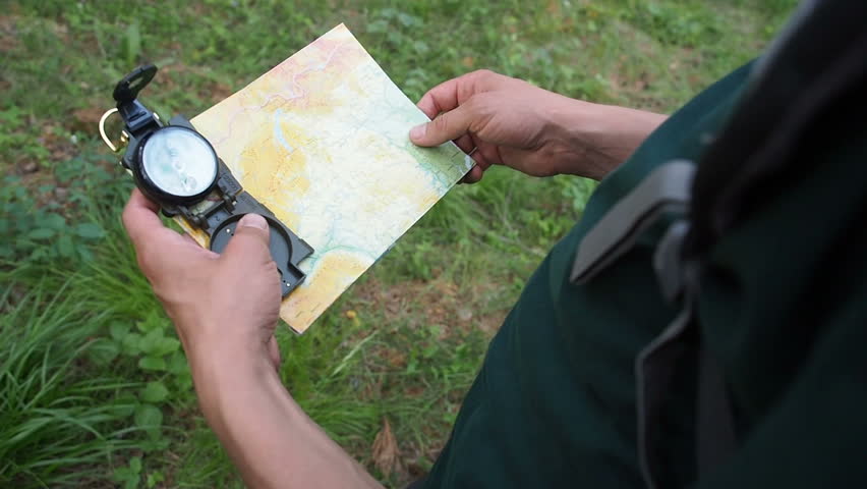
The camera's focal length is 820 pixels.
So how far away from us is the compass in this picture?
The depth is 46.8 centimetres.

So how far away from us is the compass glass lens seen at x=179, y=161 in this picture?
The depth is 46.6 centimetres.

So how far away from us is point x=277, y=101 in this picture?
The depth is 54.1 centimetres.

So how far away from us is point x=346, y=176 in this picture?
The depth is 53.4 centimetres.

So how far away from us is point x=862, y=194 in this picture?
The depth is 24.5 centimetres.

